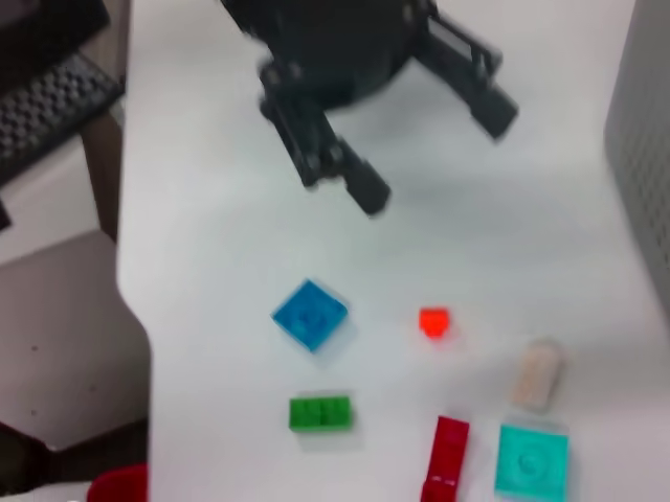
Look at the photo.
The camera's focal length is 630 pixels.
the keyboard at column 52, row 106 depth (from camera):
0.744 meters
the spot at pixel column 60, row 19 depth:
0.670 meters
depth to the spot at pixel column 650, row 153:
0.311 meters
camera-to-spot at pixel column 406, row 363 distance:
0.342 meters
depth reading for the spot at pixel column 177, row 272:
0.399 meters
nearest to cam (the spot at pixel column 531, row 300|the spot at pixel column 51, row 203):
The spot at pixel column 531, row 300
